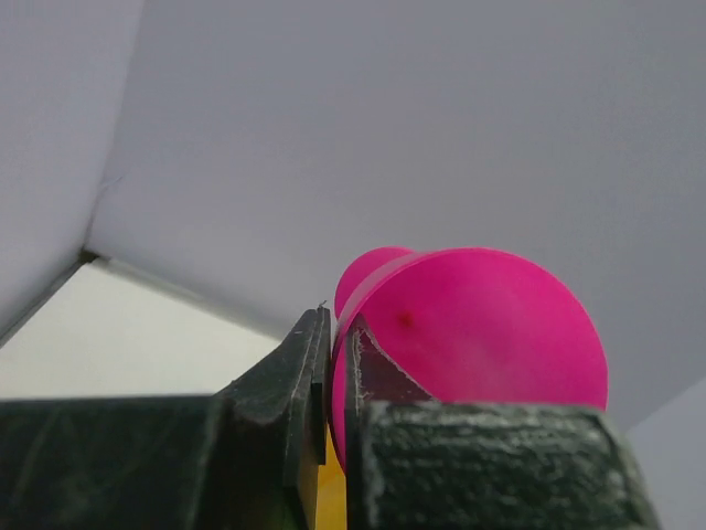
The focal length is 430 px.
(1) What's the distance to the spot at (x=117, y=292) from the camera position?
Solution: Approximately 27.7 inches.
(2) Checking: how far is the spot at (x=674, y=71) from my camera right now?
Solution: I'd estimate 22.1 inches.
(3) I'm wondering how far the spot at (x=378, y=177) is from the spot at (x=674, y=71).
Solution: 16.4 inches
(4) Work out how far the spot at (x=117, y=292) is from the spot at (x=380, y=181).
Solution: approx 18.3 inches
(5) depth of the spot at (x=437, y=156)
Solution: Roughly 25.5 inches from the viewpoint.
